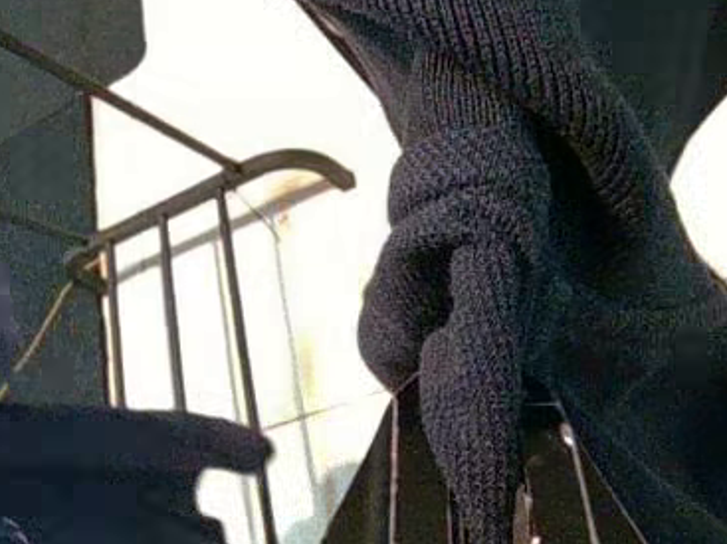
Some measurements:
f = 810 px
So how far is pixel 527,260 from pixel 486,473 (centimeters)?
2.2 centimetres.
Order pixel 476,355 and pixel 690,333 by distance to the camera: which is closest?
Pixel 476,355.
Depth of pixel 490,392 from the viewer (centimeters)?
7.7 centimetres.
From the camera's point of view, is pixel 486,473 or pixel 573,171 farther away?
Pixel 573,171.
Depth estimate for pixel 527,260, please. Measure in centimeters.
8.2 centimetres.
